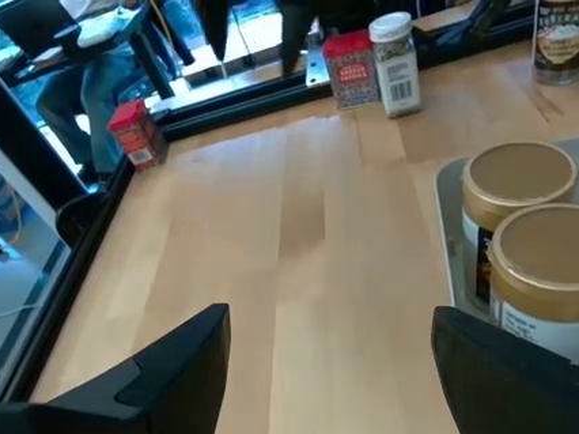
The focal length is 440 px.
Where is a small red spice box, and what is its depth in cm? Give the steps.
Location: (347, 49)
Edges: (343, 35), (361, 103)
Size in pixels = sqrt((361 - 343)**2 + (103 - 35)**2) = 70 px
Actual size ~ 8.6 cm
Distance = focal length * actual size / size in pixels = 440 * 8.6 / 70 = 54.1 cm
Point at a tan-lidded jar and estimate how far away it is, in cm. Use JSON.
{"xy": [562, 246], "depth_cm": 20.5}
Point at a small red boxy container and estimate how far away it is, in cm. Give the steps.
Location: (132, 127)
Edges: (120, 105), (155, 165)
Size in pixels = sqrt((155 - 120)**2 + (165 - 105)**2) = 69 px
Actual size ~ 9.7 cm
Distance = focal length * actual size / size in pixels = 440 * 9.7 / 69 = 61.9 cm
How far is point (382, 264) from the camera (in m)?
0.38
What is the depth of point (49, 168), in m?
1.31
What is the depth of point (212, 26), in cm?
37.0
